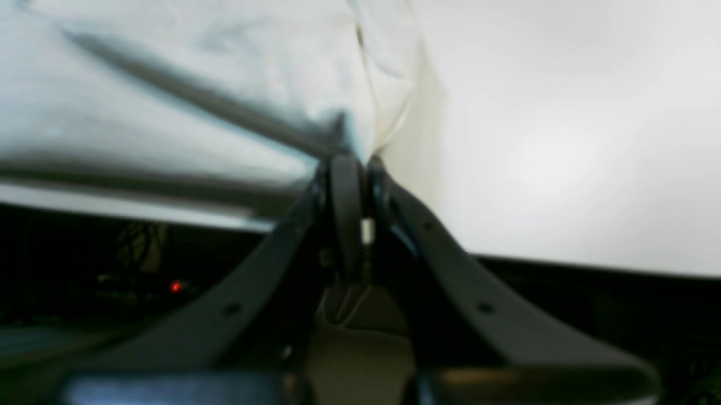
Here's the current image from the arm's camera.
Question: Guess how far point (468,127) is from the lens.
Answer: 5.9 in

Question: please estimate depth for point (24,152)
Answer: 5.0 in

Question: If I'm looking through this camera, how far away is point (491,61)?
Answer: 6.1 in

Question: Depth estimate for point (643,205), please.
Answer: 5.7 in

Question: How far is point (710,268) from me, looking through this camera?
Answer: 5.5 in

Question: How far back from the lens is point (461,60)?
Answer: 6.1 in

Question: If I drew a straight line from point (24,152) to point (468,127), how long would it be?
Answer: 7.7 in

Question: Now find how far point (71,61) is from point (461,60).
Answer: 7.0 in

